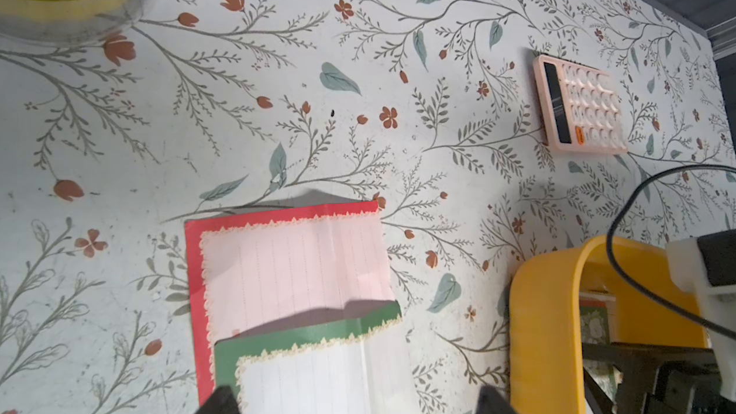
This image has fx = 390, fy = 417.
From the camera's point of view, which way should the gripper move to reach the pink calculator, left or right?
right
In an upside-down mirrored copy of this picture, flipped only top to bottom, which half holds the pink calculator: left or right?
right
